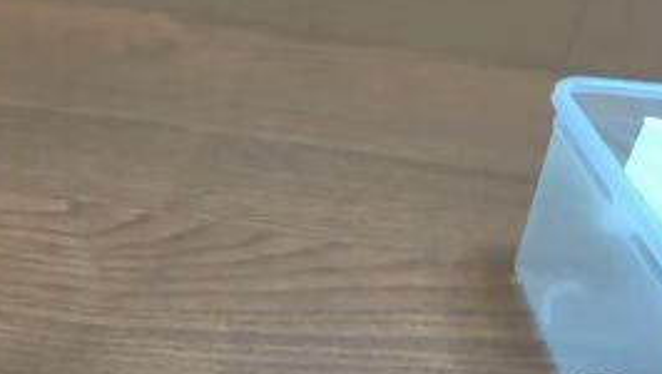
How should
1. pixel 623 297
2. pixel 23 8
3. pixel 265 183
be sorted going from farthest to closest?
pixel 23 8 > pixel 265 183 > pixel 623 297

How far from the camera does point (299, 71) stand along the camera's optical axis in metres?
0.56

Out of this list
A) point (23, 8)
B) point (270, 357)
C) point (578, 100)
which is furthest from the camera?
point (23, 8)

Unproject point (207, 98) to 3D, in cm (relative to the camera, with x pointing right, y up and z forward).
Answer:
(-7.8, 5.6, 50.7)

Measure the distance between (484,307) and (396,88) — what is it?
0.21 m

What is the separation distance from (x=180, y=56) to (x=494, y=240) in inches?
9.59

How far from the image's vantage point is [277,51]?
0.58 m

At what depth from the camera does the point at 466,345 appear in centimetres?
37.2

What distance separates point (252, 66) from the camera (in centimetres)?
55.6

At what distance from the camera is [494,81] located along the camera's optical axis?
0.61 m

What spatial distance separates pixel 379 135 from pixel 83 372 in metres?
0.26

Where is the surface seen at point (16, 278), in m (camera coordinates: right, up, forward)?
(-0.137, -0.041, 0.340)

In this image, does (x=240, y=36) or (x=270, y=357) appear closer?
(x=270, y=357)

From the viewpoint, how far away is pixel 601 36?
0.64 meters

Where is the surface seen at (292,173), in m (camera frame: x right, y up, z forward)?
(-0.022, 0.008, 0.455)

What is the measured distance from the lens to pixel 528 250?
1.330ft

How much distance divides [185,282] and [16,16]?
0.980 feet

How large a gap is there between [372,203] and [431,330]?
0.304 feet

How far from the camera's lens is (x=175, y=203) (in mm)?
410

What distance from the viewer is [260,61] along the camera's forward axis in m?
0.57

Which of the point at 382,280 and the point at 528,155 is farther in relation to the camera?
the point at 528,155

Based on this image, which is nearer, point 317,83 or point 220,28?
point 317,83

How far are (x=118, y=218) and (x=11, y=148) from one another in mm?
82
